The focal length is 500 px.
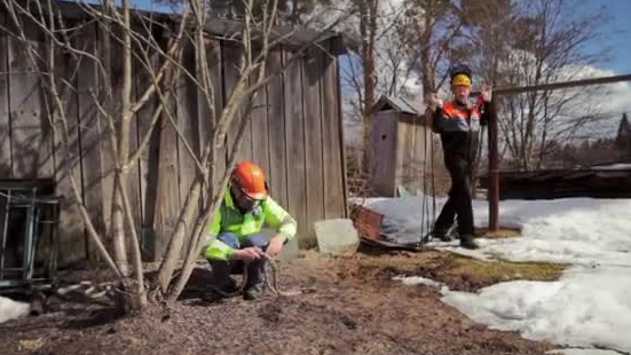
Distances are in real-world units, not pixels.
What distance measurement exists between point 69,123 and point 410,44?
46.6ft

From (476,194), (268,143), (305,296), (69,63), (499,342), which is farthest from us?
(476,194)

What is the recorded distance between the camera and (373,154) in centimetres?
1306

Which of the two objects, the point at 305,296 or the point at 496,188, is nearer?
the point at 305,296

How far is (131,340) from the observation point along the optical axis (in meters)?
2.63

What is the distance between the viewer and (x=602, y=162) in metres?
8.37

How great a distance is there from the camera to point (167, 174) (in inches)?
180

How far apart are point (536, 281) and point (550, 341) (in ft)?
3.81

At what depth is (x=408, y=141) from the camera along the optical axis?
43.0 ft

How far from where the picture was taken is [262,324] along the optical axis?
2952 mm

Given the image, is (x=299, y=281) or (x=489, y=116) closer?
(x=299, y=281)

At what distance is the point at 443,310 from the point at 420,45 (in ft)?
48.8

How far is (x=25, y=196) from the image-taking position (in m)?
3.87

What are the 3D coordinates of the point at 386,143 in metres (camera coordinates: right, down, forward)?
(1.79, -0.85, 12.77)

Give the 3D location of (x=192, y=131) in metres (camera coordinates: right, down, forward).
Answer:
(-1.15, -0.44, 4.71)

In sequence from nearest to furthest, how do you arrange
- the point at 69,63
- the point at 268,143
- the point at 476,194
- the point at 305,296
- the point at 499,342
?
the point at 499,342
the point at 305,296
the point at 69,63
the point at 268,143
the point at 476,194

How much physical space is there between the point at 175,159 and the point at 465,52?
1485cm

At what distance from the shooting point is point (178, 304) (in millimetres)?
3212

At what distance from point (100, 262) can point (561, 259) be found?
4.04 meters

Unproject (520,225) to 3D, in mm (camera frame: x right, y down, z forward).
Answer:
(2413, 560, 5961)

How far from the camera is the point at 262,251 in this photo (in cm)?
345

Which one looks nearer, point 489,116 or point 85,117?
point 85,117

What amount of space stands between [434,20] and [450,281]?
13.9 meters
